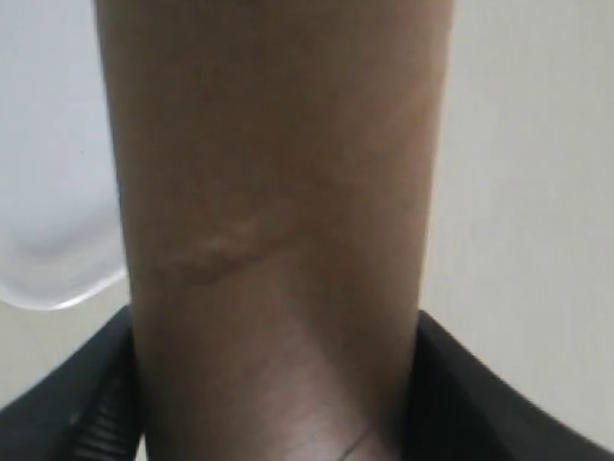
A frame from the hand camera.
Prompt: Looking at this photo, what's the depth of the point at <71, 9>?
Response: 9.7 in

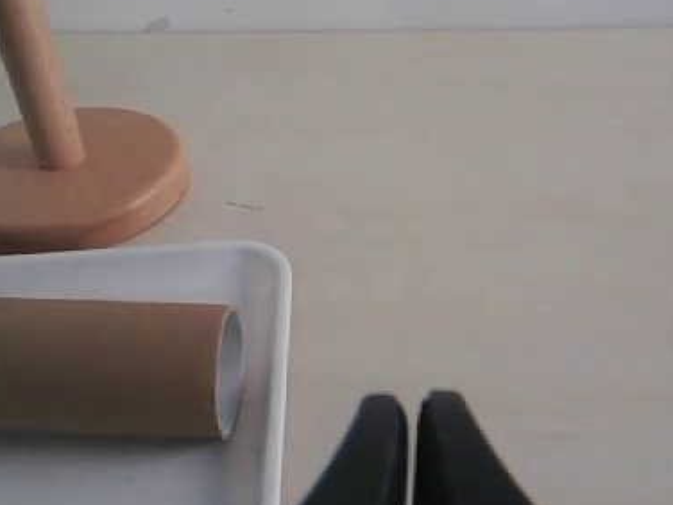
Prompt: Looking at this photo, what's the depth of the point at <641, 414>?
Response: 12.9 in

